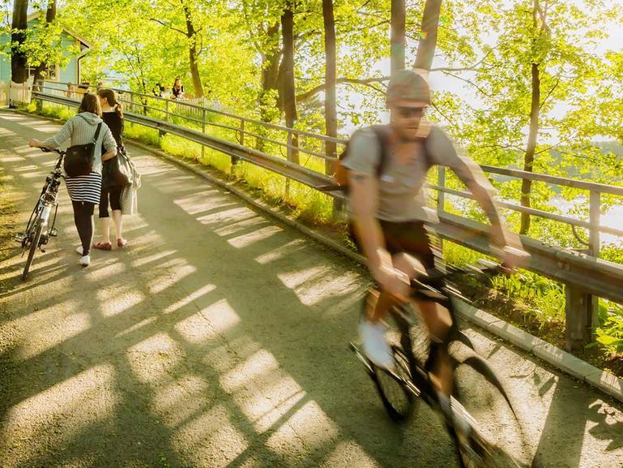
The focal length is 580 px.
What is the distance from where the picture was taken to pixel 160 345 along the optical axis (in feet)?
17.1

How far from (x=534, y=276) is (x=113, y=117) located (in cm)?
594

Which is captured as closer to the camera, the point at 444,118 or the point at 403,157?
the point at 403,157

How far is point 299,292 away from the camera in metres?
6.79

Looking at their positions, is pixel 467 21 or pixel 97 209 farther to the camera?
pixel 467 21

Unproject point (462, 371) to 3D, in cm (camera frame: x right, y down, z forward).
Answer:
(87, 78, 340)

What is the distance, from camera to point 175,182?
12.7 m

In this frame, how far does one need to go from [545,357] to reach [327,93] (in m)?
7.22

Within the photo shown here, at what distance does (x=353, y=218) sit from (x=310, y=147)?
689 inches

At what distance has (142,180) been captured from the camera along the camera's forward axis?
12684 mm

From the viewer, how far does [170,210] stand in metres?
10.3

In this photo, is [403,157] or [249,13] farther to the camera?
[249,13]

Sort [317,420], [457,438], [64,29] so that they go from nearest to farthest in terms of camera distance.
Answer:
[457,438] < [317,420] < [64,29]

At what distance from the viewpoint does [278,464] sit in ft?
11.9

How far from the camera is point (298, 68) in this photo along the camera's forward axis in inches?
1017

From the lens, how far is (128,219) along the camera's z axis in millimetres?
9700

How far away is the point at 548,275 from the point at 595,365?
0.84m

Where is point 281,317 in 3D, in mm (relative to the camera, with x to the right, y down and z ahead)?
(-313, 864, 6035)

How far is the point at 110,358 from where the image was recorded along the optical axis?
4.88m

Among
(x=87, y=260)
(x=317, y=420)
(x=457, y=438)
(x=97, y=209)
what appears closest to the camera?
(x=457, y=438)

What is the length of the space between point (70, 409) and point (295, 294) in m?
3.09

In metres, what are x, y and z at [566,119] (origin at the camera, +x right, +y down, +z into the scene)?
(11.27, -5.06, 26.52)

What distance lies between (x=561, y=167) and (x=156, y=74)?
23450 mm
